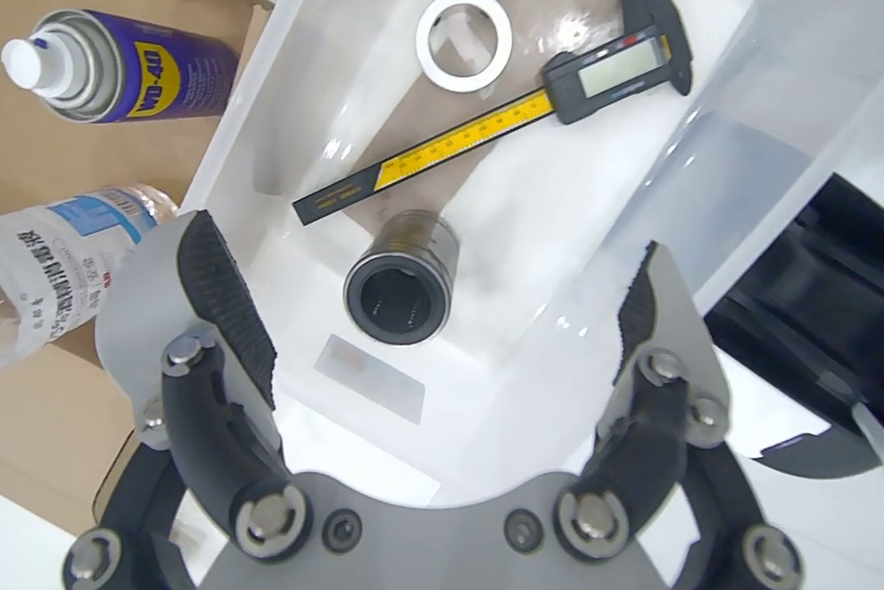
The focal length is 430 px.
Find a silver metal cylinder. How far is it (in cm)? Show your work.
Pixel: (396, 293)
Edge pixels: (367, 249), (449, 310)
Span in the image = sqrt((449 - 367)^2 + (310 - 249)^2) = 102 px
True span ≈ 4.7 cm
Depth = focal length * true span / span in the image = 430 * 4.7 / 102 = 19.8 cm
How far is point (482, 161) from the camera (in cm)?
24.8
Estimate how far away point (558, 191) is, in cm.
25.0
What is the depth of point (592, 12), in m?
0.222
